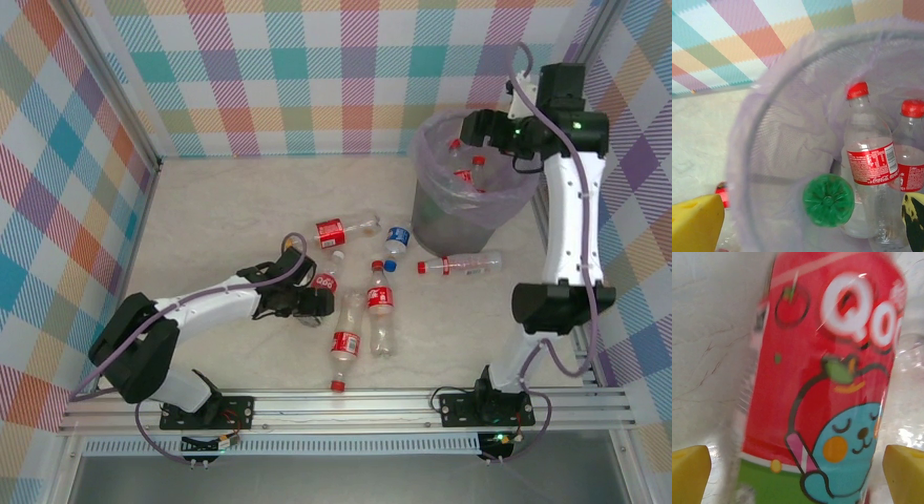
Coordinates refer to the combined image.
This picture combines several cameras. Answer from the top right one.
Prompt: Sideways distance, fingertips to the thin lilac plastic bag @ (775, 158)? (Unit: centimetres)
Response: Left: 4.2 cm

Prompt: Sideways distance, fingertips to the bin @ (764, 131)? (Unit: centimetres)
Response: Left: 5.0 cm

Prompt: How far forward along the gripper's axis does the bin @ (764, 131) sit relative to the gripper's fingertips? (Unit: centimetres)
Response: Around 12.9 cm

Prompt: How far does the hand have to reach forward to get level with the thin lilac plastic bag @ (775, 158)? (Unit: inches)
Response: Around 5.4 in

